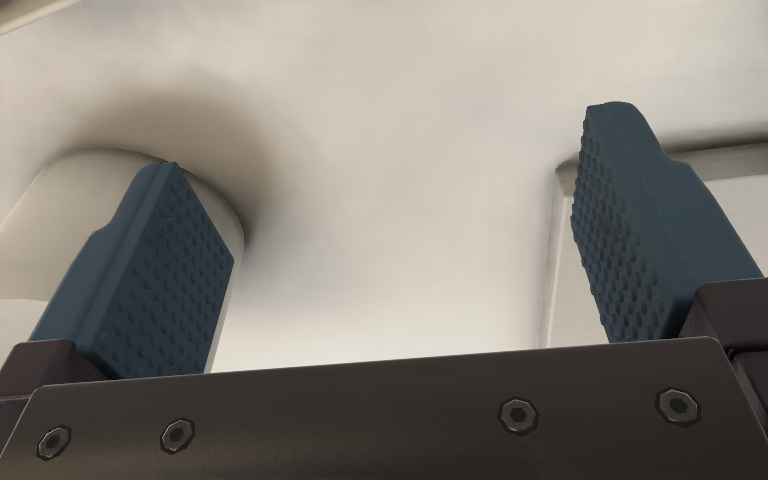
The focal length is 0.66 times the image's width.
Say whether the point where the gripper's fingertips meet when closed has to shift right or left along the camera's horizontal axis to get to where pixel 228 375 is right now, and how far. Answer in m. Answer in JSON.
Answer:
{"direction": "left", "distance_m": 0.022}

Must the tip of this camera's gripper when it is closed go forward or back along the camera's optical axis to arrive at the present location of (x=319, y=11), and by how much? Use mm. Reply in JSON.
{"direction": "forward", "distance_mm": 63}

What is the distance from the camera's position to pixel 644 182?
0.301ft

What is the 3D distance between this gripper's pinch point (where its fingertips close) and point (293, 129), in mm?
117

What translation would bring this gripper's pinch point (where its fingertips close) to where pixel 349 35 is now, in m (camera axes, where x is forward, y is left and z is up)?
(0.069, 0.014, 0.068)

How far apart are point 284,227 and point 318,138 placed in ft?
0.21

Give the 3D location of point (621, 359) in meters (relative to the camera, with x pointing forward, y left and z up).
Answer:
(0.063, -0.029, -0.015)

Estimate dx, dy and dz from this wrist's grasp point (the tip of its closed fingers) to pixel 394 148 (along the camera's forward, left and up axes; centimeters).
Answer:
(10.9, -0.5, 3.1)

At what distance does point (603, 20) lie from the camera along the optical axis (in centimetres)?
19.4

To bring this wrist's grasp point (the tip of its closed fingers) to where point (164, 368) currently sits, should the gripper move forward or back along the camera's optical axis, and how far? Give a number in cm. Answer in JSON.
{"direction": "back", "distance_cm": 2.2}

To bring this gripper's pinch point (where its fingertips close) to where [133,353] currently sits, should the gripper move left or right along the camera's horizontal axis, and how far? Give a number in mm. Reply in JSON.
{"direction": "left", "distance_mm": 49}

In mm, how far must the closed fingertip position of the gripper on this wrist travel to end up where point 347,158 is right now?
118

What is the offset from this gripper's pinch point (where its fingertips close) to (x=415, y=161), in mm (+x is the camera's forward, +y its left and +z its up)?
(115, -15, 26)

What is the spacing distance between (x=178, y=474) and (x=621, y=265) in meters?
0.08

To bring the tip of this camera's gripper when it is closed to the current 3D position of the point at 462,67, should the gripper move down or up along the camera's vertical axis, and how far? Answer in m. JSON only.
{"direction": "up", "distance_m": 0.059}

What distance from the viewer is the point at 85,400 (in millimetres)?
72

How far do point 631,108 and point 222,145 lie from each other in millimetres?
186

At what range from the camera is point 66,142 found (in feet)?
0.79

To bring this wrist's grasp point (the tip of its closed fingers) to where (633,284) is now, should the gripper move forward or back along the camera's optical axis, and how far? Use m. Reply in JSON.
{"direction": "back", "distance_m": 0.040}

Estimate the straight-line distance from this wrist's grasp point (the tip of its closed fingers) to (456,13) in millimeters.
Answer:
100
